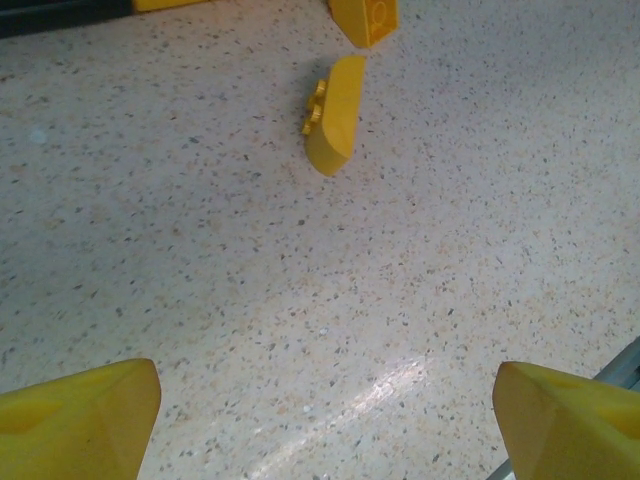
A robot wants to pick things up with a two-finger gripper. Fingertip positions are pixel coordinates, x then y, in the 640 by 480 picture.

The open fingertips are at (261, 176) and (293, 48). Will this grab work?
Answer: No

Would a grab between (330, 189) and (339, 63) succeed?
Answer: Yes

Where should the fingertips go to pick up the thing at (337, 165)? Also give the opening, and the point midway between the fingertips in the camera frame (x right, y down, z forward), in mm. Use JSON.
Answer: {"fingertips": [[287, 107], [360, 131]], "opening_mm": 47, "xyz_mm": [3, -72, 232]}

